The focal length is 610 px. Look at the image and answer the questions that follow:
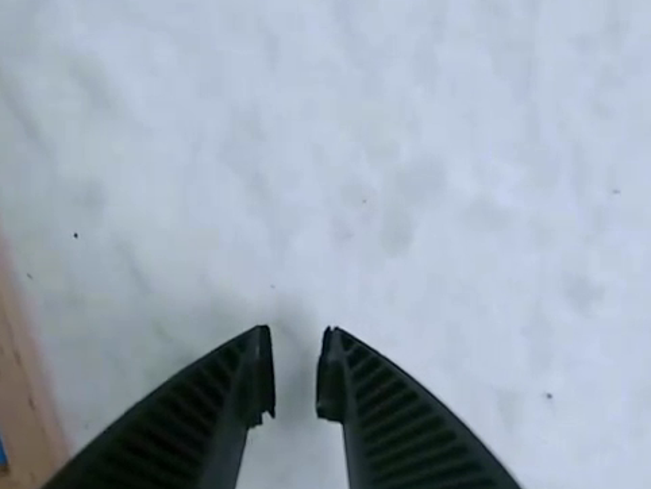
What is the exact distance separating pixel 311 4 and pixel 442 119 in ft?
0.129

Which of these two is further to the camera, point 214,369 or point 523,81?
point 523,81

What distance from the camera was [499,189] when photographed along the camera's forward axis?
0.459ft

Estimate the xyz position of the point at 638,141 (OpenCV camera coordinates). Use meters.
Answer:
(0.070, -0.023, 0.141)

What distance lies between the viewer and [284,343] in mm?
137

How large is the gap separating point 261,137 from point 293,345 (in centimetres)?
4.8

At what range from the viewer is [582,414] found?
5.43 inches

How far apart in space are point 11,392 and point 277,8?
0.334ft

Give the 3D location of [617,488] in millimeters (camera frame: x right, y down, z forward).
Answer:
(66, 55, 137)

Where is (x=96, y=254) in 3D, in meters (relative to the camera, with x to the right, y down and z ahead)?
(-0.052, 0.002, 0.137)

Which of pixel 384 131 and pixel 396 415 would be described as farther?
pixel 384 131

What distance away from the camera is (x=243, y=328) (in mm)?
137

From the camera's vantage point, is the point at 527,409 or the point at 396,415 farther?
the point at 527,409

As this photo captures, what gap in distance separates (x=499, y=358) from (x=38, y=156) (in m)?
0.114

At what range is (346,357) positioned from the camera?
119mm

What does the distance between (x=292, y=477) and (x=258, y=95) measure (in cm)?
8.7

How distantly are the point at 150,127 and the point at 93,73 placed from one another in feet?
0.058

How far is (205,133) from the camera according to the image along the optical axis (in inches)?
5.47

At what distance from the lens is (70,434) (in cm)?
13.5

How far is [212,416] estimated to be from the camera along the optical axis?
0.099 metres

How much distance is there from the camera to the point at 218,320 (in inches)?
5.40
